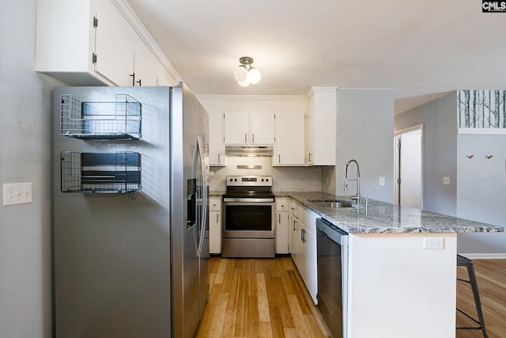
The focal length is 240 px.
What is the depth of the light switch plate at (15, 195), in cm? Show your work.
Opposite edges: (2, 194), (32, 194)
True size ≈ 15.4 cm
Size in pixels = 32 − 2 = 30 px
Distance from the camera = focal length × true size / size in pixels = 240 × 15.4 / 30 = 123.2 cm
